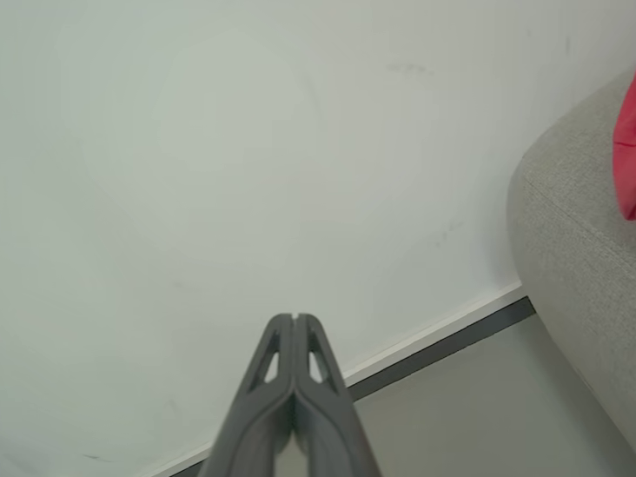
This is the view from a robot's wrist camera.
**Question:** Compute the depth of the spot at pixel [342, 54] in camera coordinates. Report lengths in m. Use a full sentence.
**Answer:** The estimated depth of the spot at pixel [342, 54] from the camera is 0.512 meters.

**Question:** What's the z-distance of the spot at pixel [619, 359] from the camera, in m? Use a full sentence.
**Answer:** The spot at pixel [619, 359] sits 0.275 meters from the camera.

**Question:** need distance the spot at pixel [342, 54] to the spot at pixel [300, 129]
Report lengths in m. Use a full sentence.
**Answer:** The distance from the spot at pixel [342, 54] to the spot at pixel [300, 129] is 0.095 meters.

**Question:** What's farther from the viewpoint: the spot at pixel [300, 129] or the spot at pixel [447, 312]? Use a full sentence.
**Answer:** Of the two, the spot at pixel [300, 129] and the spot at pixel [447, 312], the farther is the spot at pixel [447, 312].

